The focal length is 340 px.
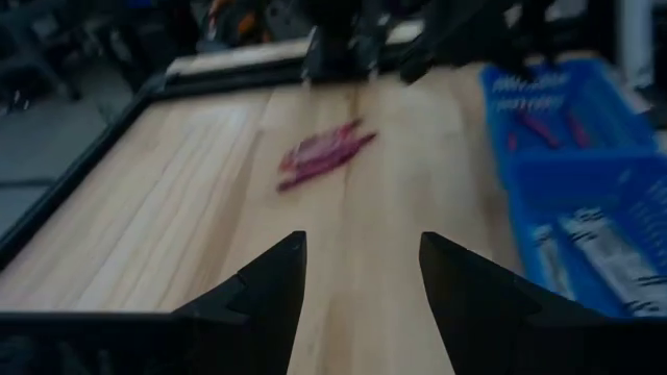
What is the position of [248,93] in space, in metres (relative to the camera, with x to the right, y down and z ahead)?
(-0.148, -0.166, 0.574)

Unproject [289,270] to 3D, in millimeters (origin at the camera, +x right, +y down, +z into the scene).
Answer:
(-11, 18, 78)

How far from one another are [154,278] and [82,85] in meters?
3.72

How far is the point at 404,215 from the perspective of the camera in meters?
0.33

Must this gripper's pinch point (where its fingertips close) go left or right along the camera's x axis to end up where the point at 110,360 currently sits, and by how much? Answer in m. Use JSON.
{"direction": "left", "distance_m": 0.034}

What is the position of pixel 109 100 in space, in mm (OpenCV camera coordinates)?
(-1869, -745, 2770)

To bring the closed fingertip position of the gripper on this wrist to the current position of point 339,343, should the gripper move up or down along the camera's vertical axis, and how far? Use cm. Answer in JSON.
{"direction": "down", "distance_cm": 9.6}

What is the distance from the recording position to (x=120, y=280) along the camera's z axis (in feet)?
1.10

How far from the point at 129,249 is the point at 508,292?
0.40 metres

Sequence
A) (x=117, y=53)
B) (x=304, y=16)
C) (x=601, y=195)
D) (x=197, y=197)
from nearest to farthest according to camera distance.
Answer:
1. (x=601, y=195)
2. (x=197, y=197)
3. (x=304, y=16)
4. (x=117, y=53)

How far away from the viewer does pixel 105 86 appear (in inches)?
118.52

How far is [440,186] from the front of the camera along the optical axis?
13.56 inches

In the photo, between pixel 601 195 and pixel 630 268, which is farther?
pixel 601 195

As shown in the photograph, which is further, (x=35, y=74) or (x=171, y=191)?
(x=35, y=74)

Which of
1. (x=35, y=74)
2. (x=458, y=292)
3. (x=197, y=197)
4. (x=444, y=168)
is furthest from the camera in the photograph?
(x=35, y=74)

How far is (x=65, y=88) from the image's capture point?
2900 mm

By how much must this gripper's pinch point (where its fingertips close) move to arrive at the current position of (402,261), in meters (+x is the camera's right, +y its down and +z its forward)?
(0.048, 0.043, 0.182)

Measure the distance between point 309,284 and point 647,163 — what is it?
0.925ft

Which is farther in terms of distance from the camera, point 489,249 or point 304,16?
point 304,16

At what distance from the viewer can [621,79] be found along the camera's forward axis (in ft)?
1.35

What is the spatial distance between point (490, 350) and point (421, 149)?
33.9 centimetres

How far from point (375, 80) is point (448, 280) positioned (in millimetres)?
478

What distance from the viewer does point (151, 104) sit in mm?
618

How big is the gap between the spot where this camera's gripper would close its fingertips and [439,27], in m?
0.19

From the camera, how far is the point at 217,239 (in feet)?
1.15

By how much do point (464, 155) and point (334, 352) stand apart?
0.24 meters

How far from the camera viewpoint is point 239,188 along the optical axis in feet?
1.32
